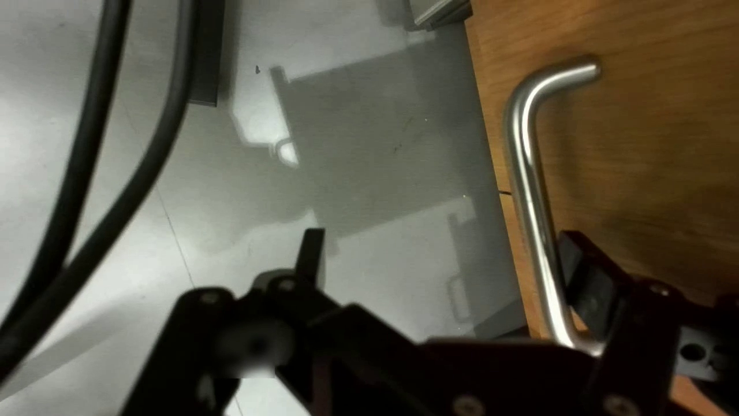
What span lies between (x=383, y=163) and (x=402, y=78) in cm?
19.3

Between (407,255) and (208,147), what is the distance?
0.505 m

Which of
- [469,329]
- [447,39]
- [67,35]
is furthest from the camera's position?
[469,329]

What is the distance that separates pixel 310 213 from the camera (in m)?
0.948

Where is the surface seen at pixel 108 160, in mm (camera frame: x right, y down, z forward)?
(-522, -94, 845)

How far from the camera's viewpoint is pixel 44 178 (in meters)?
0.822

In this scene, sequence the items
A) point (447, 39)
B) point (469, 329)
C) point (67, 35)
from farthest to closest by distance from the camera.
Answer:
point (469, 329) → point (447, 39) → point (67, 35)

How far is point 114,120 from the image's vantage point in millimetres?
837

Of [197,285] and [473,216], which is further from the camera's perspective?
[473,216]

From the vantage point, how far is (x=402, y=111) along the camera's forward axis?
0.955m

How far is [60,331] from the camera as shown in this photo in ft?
2.822

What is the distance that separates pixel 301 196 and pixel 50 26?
56.2 centimetres

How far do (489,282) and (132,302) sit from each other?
81.9 centimetres

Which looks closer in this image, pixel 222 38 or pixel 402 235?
pixel 222 38

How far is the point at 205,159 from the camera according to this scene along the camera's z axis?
88.5cm

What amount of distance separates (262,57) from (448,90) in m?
0.416

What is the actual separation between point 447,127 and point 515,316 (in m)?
0.523

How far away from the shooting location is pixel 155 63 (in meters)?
0.837

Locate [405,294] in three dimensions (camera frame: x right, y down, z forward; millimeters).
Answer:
(84, 210, 1024)

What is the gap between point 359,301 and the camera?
1.001 metres

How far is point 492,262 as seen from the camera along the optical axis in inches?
41.91

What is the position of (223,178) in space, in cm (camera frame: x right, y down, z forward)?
(-31.1, -6.4, 89.8)

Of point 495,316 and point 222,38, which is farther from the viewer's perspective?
point 495,316
